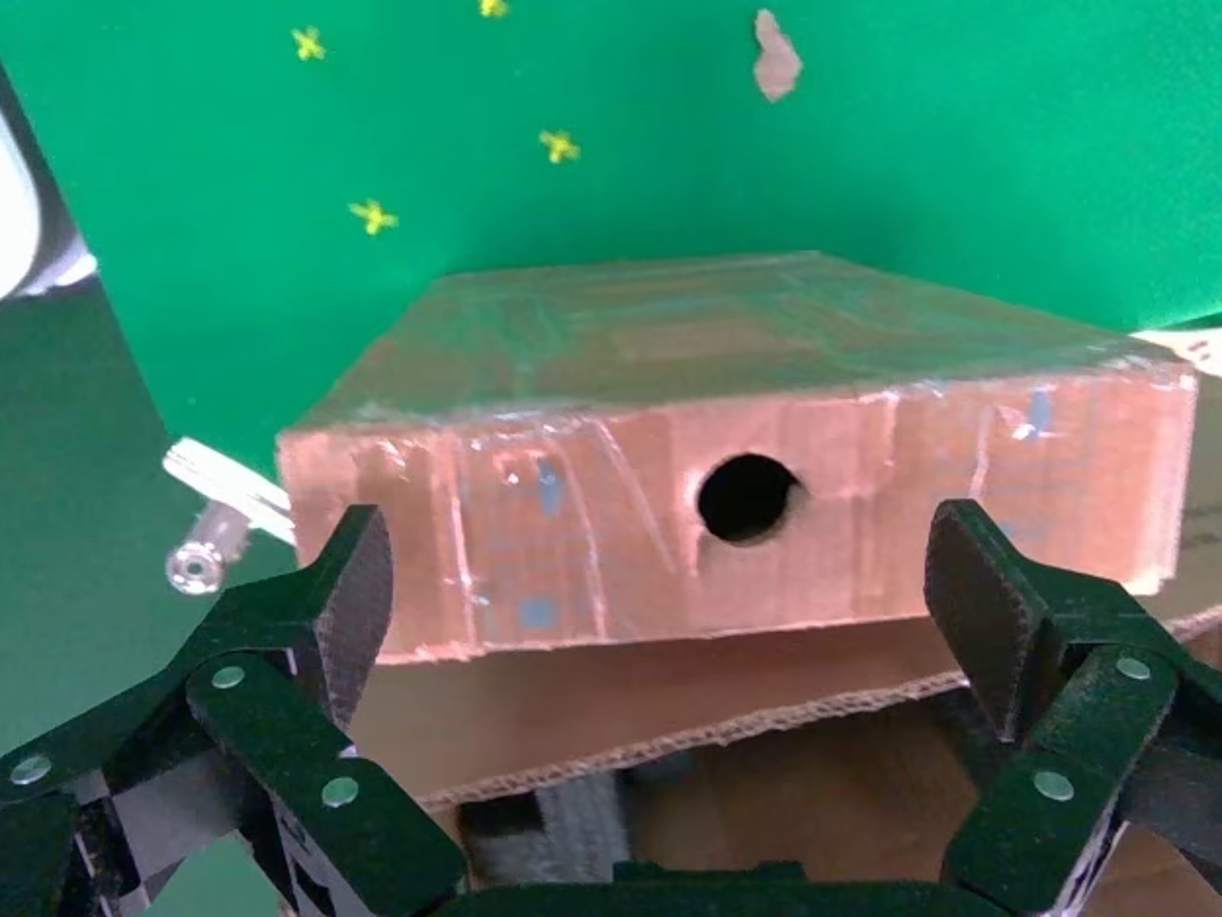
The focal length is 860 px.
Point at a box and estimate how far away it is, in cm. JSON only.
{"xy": [655, 444], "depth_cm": 15.0}
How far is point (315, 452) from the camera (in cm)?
14.9
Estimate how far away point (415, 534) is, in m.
0.153
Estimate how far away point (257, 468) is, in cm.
40.3
